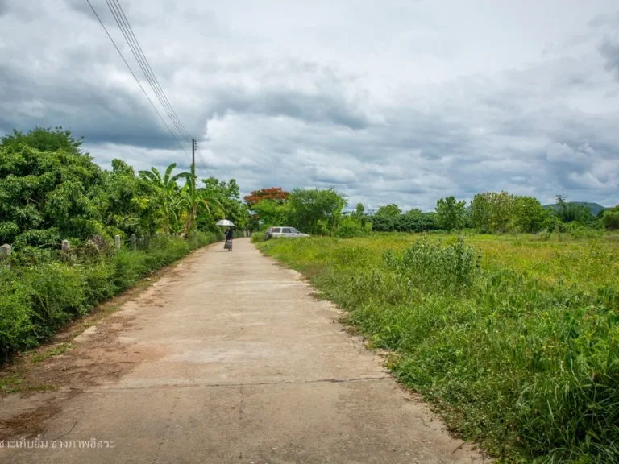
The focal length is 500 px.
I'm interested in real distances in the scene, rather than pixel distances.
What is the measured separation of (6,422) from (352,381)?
10.7 feet

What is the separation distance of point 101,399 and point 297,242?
24.5 metres

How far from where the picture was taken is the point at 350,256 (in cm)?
1705

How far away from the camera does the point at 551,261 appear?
15.7 m

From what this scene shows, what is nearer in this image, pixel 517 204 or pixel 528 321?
pixel 528 321

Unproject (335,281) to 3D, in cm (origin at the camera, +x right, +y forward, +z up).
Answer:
(65, 1249, -124)

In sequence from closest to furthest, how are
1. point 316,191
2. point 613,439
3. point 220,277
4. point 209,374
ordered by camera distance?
point 613,439 < point 209,374 < point 220,277 < point 316,191

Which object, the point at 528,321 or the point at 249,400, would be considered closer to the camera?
the point at 249,400

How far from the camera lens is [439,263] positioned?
10.5 metres

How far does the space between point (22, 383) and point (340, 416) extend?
3.47 m

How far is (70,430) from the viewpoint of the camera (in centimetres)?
412

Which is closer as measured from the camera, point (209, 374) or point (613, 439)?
point (613, 439)

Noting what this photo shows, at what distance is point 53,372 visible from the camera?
18.9 ft

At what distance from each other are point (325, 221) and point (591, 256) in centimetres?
3344

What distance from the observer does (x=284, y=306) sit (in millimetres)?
10039

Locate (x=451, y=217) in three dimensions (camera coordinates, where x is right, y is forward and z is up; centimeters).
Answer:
(1928, 6788, 202)

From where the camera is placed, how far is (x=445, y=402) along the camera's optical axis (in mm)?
4586

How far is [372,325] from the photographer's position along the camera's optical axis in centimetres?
766

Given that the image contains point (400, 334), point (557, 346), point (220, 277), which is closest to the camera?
point (557, 346)

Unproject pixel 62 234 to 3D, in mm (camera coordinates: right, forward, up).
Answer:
(-6130, 12430, -70)

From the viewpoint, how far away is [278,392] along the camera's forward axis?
4996 millimetres

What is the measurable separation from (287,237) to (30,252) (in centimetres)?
2989

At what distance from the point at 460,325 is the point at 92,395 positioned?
4.35 m
